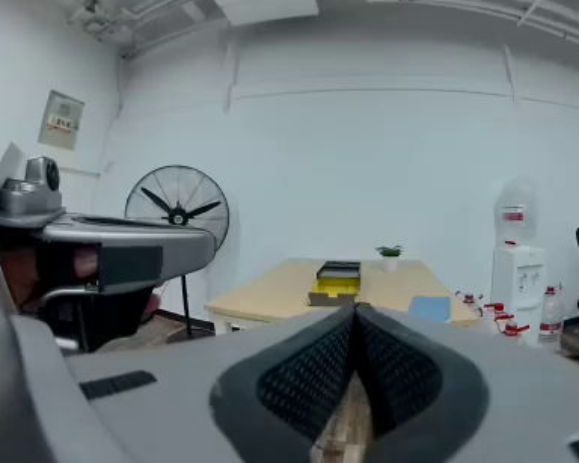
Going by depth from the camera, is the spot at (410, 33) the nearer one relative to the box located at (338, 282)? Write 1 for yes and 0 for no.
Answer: 0
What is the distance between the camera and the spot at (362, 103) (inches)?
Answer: Estimated at 59.5 in.
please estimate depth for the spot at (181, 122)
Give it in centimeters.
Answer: Roughly 207.7 cm from the viewpoint.
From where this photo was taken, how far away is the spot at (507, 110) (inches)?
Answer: 43.0 in, roughly.
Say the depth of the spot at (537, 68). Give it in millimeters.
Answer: Depth: 897 mm.
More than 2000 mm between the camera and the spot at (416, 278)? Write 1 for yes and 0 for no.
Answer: 0
